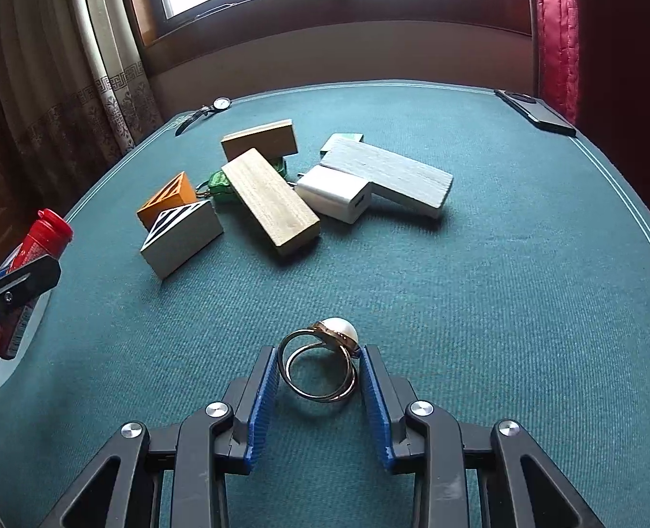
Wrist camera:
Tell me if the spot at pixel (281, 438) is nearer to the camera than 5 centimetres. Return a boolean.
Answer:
False
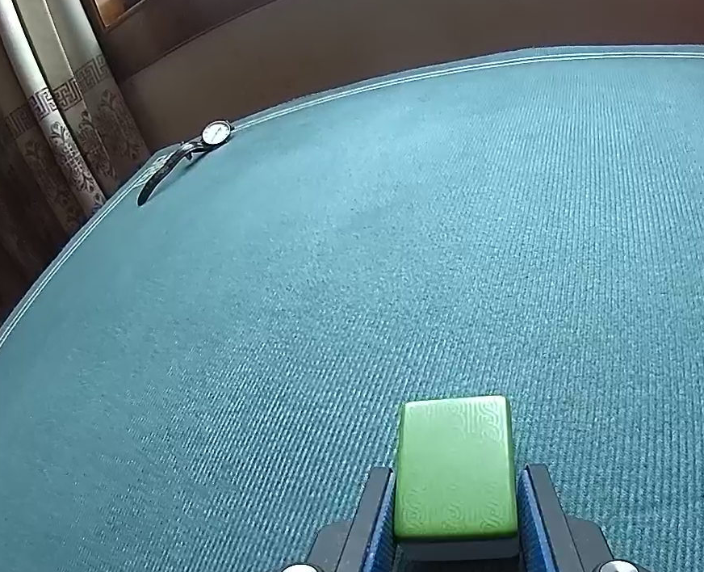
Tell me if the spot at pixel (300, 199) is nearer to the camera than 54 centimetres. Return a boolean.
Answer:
True
